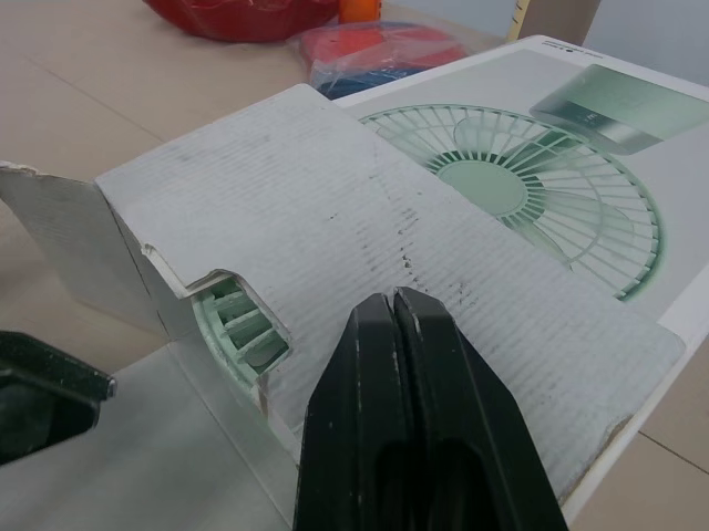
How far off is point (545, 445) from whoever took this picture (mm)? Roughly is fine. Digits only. 87
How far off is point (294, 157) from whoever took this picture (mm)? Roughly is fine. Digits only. 146
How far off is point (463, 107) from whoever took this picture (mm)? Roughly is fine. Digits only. 183
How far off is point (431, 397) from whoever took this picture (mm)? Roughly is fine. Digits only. 64
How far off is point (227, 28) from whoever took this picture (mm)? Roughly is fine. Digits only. 423
